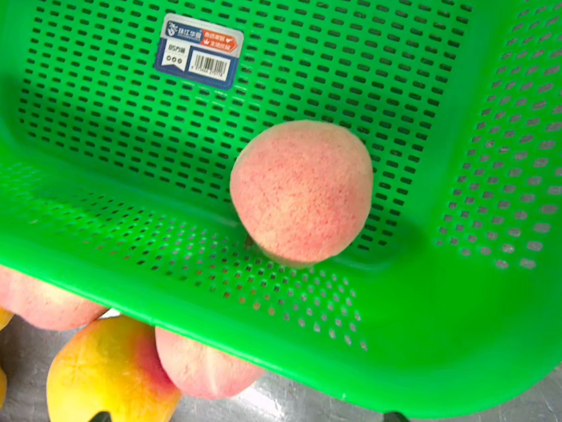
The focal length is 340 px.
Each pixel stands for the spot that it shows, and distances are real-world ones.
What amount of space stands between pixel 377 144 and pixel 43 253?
0.197 meters

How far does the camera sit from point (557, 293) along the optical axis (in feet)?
0.461

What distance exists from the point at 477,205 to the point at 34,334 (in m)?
0.313

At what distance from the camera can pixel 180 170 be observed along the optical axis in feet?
0.756

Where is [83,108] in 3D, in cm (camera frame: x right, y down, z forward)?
(-14.0, -6.7, 23.1)

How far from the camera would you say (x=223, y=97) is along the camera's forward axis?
23.0 cm

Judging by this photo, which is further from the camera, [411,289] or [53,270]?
[411,289]

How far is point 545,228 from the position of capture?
0.152 meters

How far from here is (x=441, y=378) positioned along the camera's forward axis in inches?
5.48

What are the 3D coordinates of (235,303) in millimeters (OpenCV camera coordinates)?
(-21, 39, 148)

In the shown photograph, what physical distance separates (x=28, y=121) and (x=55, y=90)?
0.030 meters

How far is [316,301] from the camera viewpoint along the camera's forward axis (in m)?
0.175

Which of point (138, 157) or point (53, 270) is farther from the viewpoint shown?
point (138, 157)

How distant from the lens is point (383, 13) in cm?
22.5

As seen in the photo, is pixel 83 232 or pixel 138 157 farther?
pixel 138 157

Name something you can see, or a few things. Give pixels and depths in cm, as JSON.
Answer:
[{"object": "small printed label", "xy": [199, 51], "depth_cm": 22.8}]

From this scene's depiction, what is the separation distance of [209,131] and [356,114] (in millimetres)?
95

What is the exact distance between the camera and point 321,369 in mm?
137
